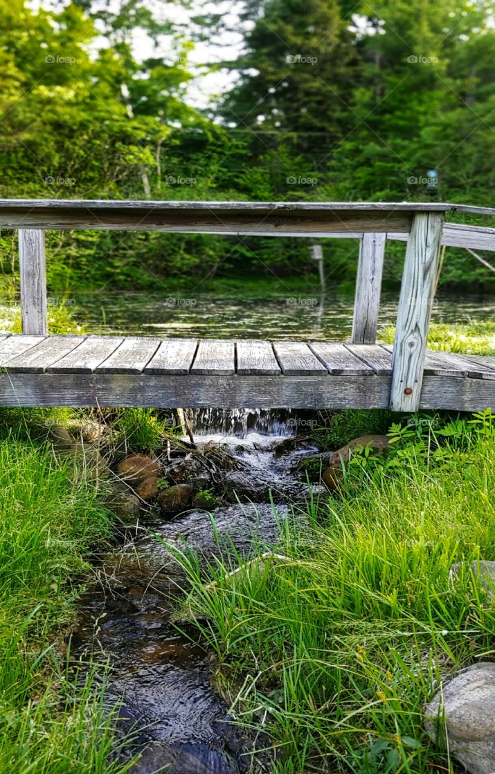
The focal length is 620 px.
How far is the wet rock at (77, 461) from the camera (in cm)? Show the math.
Edge pixels: (57, 457), (106, 460)
True size ≈ 27.5 cm
Apparent size = √((106 − 57)² + (460 − 457)²) = 49 px
Depth = focal length × true size ÷ apparent size = 620 × 27.5 ÷ 49 = 348.0 cm
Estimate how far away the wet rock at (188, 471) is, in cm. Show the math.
Edge pixels: (165, 473), (210, 473)
True size ≈ 28.8 cm
Apparent size = 210 − 165 = 45 px
Depth = focal length × true size ÷ apparent size = 620 × 28.8 ÷ 45 = 396.8 cm
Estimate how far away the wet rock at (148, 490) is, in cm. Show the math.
Edge pixels: (147, 476), (147, 501)
True size ≈ 14.9 cm
Apparent size = 501 − 476 = 25 px
Depth = focal length × true size ÷ apparent size = 620 × 14.9 ÷ 25 = 369.5 cm
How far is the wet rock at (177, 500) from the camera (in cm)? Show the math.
Edge pixels: (157, 499), (192, 499)
True size ≈ 20.8 cm
Apparent size = 192 − 157 = 35 px
Depth = focal length × true size ÷ apparent size = 620 × 20.8 ÷ 35 = 368.5 cm
